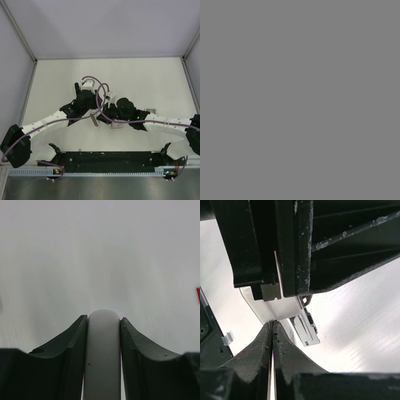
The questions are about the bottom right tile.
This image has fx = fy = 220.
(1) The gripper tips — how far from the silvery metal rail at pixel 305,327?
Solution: roughly 23 mm
